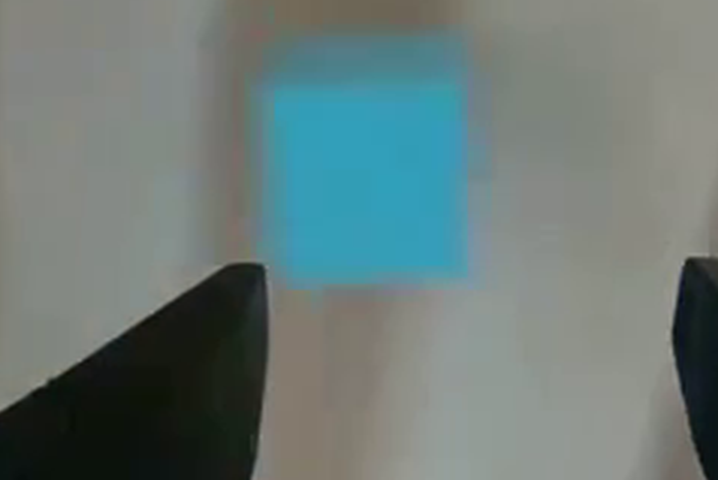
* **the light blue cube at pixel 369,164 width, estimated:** 2.9 cm
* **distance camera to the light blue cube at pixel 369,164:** 14.0 cm
